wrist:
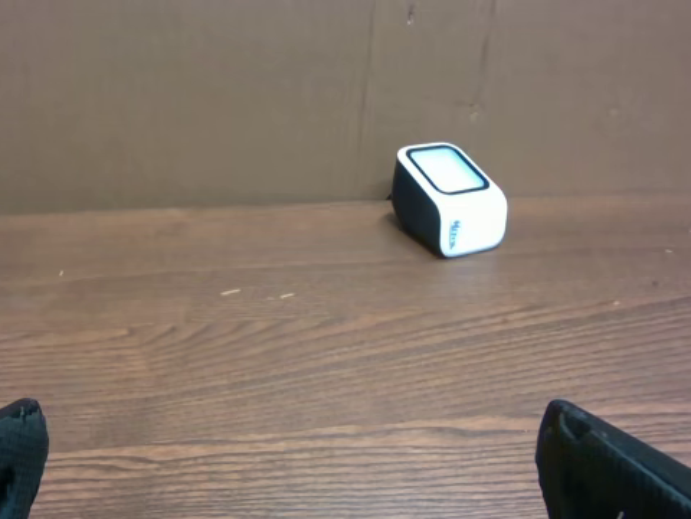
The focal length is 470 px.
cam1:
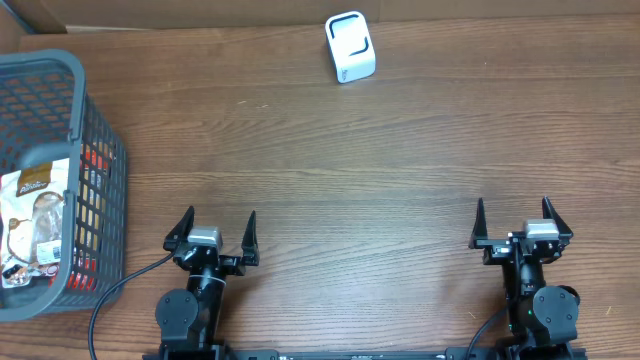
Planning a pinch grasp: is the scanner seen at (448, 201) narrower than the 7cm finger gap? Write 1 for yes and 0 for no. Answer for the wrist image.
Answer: 0
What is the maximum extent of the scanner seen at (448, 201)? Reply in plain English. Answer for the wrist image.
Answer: My estimate is 14.8cm.
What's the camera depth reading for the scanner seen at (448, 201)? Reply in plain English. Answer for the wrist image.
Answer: I'd estimate 48.3cm.
